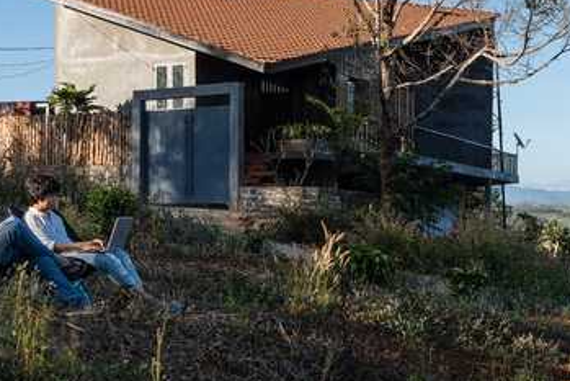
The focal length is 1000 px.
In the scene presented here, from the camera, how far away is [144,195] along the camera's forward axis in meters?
19.0

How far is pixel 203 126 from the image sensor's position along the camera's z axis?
736 inches

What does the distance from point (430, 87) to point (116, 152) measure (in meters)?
9.15

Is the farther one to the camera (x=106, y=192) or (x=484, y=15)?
(x=484, y=15)

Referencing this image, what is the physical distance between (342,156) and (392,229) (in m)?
5.03

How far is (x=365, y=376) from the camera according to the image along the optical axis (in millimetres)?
6683

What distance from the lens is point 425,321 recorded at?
29.6ft

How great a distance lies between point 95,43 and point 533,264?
41.1ft

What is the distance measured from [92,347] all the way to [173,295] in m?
2.18

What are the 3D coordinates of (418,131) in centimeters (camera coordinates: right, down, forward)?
(325, -143, 2468)

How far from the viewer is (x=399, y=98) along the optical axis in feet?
83.3

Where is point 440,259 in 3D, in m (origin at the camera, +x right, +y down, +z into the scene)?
(2.16, 0.96, 14.16)

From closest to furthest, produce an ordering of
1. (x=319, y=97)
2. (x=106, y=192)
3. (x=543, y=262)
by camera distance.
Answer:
(x=106, y=192) → (x=543, y=262) → (x=319, y=97)

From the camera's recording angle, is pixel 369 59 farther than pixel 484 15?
No

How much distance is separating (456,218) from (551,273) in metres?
2.38

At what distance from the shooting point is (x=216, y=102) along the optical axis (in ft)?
71.2

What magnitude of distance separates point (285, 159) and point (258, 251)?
853 centimetres

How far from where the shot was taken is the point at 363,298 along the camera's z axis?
912 centimetres

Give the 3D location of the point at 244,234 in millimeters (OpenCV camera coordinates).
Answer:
(-549, 591, 13413)

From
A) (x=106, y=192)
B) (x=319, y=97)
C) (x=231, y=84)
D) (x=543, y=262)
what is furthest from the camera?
(x=319, y=97)

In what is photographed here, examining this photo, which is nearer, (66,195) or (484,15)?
(66,195)

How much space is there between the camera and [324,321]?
767 cm

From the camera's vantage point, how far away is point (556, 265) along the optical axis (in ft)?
51.0
